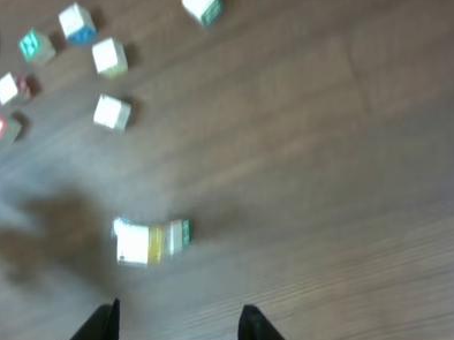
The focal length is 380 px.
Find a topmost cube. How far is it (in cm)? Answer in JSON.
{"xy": [74, 17], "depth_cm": 45.6}
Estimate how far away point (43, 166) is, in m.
0.512
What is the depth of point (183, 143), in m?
0.447
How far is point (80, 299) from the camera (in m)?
0.497
